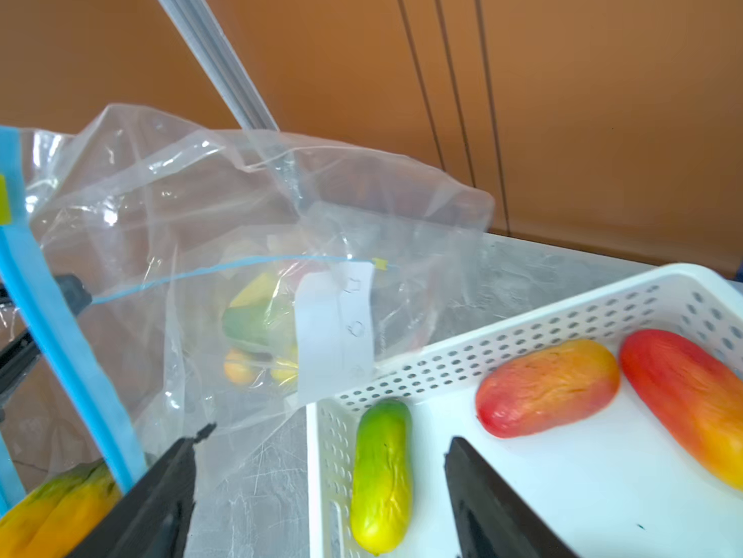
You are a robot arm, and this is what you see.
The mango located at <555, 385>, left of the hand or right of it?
right
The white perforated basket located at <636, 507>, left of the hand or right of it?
right
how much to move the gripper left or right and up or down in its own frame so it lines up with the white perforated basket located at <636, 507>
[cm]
right by 23.4, then down by 17.8
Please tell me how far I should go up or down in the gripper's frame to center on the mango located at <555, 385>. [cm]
down by 12.2
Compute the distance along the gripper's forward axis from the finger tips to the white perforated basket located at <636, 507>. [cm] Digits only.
9.0
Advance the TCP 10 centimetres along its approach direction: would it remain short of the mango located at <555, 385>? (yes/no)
Yes
